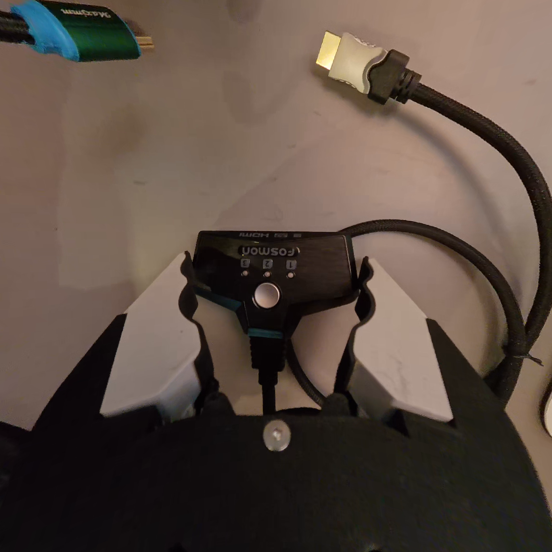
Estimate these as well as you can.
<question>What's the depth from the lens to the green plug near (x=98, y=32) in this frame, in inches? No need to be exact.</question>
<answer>That's 3 inches.</answer>
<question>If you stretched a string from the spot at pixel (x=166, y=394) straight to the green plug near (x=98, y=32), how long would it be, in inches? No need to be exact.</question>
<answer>That's roughly 5 inches.</answer>
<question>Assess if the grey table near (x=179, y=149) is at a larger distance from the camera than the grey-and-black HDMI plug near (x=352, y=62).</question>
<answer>yes</answer>
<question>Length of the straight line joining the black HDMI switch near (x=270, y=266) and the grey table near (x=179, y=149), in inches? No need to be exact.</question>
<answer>roughly 4 inches</answer>
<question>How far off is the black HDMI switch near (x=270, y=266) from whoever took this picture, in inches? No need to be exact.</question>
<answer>Roughly 5 inches.</answer>
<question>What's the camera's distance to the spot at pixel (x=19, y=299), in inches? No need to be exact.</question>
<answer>I'd estimate 7 inches.</answer>
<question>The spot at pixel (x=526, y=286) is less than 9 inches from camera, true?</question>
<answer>yes</answer>
